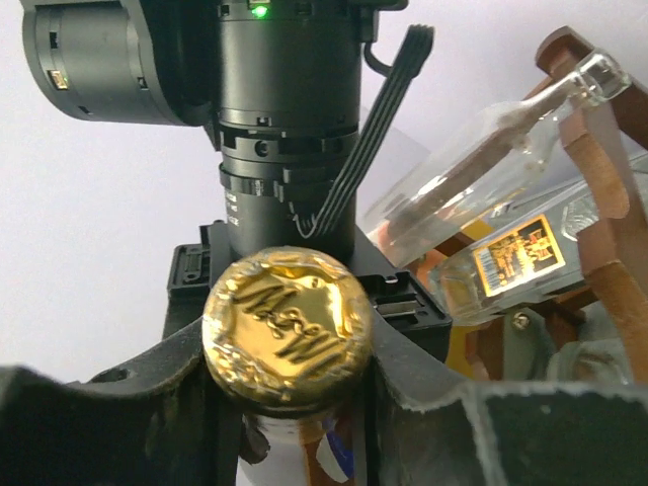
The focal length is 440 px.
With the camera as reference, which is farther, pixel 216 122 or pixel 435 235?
pixel 435 235

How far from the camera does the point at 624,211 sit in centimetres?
20.3

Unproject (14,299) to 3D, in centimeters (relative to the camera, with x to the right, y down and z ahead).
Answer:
(-39.0, 7.1, 54.2)

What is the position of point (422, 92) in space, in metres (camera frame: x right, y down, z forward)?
(0.159, -0.243, 0.707)

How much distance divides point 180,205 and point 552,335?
511 mm

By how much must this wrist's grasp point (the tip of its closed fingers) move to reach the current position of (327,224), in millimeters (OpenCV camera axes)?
(9, -26, 21)

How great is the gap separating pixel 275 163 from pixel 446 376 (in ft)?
0.349

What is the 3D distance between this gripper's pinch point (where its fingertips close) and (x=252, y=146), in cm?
5.7

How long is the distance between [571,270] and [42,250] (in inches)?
23.45

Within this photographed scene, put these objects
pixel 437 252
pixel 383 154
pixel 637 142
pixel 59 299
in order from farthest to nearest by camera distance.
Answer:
pixel 383 154
pixel 59 299
pixel 437 252
pixel 637 142

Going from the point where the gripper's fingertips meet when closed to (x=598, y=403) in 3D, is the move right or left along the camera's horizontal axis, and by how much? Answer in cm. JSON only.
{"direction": "right", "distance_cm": 2.9}

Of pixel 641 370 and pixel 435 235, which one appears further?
pixel 435 235

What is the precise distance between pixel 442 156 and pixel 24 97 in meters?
0.551

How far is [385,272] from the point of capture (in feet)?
0.601

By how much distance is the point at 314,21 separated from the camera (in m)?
0.142

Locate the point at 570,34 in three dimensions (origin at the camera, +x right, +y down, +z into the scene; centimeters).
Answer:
(17.3, -14.6, 30.6)

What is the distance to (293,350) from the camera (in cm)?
8.5

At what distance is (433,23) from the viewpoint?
0.594 metres

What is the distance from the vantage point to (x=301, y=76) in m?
0.148

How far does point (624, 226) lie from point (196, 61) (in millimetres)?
191

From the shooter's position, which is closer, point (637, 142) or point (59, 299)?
point (637, 142)

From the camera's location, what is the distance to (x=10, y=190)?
0.547 m

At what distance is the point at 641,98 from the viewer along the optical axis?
318 mm

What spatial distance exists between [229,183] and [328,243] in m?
0.046

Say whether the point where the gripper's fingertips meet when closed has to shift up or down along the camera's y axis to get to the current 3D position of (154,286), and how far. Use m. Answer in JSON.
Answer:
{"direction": "down", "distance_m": 0.041}

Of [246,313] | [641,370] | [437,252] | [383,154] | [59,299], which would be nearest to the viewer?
[246,313]

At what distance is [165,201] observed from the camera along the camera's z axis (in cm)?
62.6
